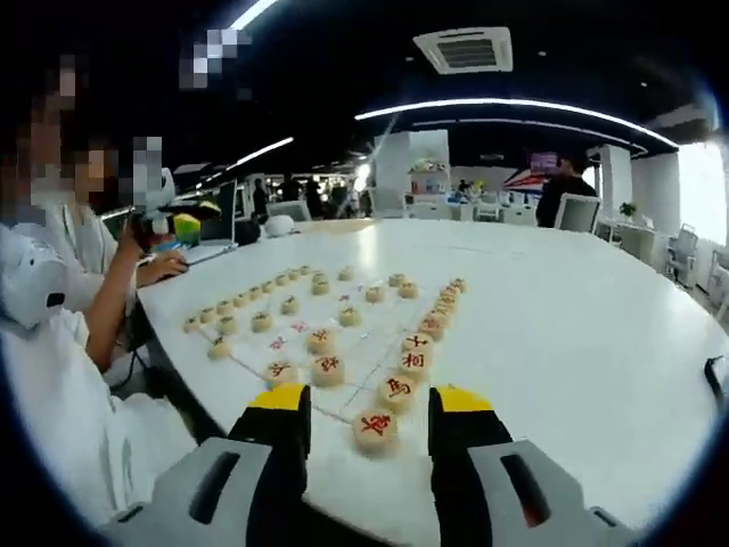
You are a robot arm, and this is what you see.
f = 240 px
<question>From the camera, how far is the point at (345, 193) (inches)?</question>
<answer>193.1 inches</answer>
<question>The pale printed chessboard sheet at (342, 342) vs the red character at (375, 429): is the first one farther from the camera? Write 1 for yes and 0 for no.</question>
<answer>1</answer>
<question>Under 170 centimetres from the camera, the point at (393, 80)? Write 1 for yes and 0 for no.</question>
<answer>0</answer>
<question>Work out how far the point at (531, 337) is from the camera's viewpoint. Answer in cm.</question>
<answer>20.1 centimetres</answer>
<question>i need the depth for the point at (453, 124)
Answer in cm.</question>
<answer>438.3 centimetres</answer>
